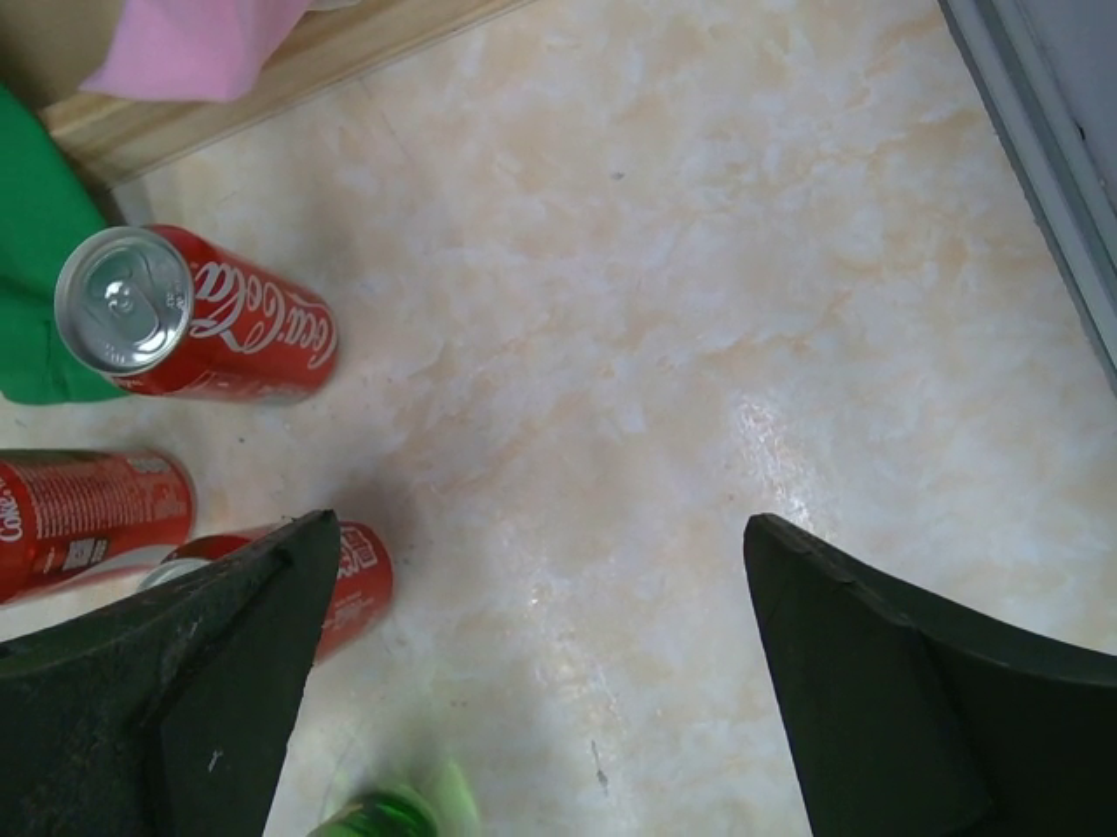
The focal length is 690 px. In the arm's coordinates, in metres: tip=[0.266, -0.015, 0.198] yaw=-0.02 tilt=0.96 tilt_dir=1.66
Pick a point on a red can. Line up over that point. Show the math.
Red can: pixel (79, 510)
Going straight down, the gripper lands at: (601, 495)
Gap right in the picture ~ -0.211 m
Gap up in the picture ~ -0.008 m
Picture right, in the arm's axes = (cos(yaw), sin(yaw)) = (cos(-0.02), sin(-0.02)) = (1.000, -0.020)
Picture up, in the arm's axes = (-sin(yaw), cos(yaw)) = (0.020, 1.000)
Move = gap right * picture right + gap up * picture up = -0.211 * (1.000, -0.020) + (-0.008) * (0.020, 1.000) = (-0.211, -0.004) m
New position = tip + move = (0.266, -0.015) + (-0.211, -0.004) = (0.055, -0.019) m
Length of the move = sqrt((-0.211)**2 + (-0.004)**2) = 0.211 m
Lined up before moving (within 0.02 m)? 0.211 >= 0.02, so no
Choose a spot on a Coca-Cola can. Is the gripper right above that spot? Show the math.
Coca-Cola can: pixel (164, 313)
Going straight down, the gripper lands at: (601, 495)
Gap right in the picture ~ -0.148 m
Gap up in the picture ~ 0.065 m
Picture right, in the arm's axes = (cos(yaw), sin(yaw)) = (cos(-0.02), sin(-0.02)) = (1.000, -0.020)
Picture up, in the arm's axes = (-sin(yaw), cos(yaw)) = (0.020, 1.000)
Move = gap right * picture right + gap up * picture up = -0.148 * (1.000, -0.020) + 0.065 * (0.020, 1.000) = (-0.147, 0.068) m
New position = tip + move = (0.266, -0.015) + (-0.147, 0.068) = (0.119, 0.053) m
Length of the move = sqrt((-0.147)**2 + 0.068**2) = 0.162 m
Lined up (within 0.02 m)? 0.162 >= 0.02, so no
